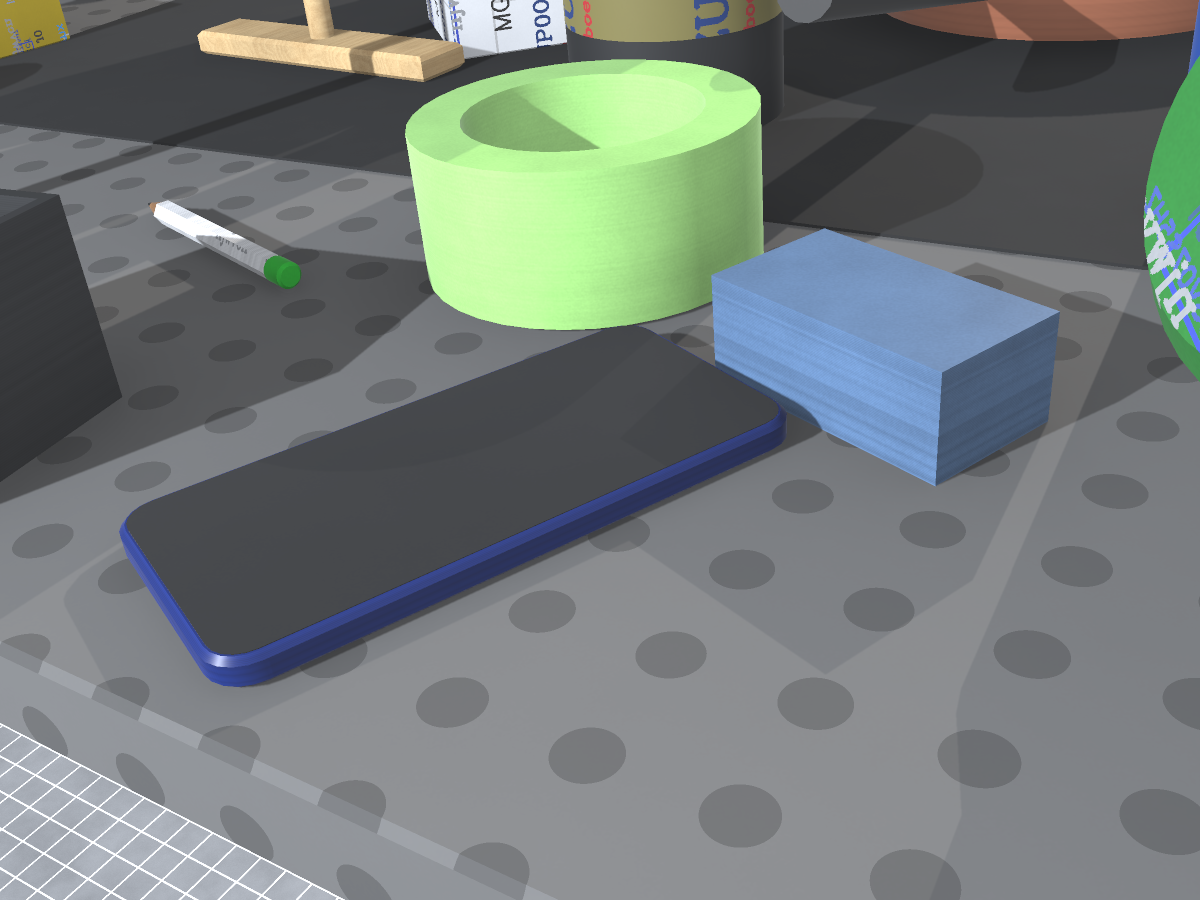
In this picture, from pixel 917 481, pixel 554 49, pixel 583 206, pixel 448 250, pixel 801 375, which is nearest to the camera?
pixel 917 481

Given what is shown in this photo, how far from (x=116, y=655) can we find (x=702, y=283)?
0.196 meters

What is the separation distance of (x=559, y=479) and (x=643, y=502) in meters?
0.020

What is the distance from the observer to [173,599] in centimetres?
27.7

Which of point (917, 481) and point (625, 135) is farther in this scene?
point (625, 135)

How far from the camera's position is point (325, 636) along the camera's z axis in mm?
266

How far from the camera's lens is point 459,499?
0.300m

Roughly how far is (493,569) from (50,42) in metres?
0.608

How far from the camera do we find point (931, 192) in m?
0.453

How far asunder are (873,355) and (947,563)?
0.053 metres

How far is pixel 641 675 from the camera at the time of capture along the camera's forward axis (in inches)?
10.10

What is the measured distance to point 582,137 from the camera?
449mm

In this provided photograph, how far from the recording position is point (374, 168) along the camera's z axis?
20.58 inches

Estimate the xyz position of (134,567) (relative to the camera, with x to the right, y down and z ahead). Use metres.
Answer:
(-0.106, 0.027, 0.299)

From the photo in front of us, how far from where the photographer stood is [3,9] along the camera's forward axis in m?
0.727

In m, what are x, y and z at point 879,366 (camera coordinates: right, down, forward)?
(0.064, -0.019, 0.303)

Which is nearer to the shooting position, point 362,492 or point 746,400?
point 362,492
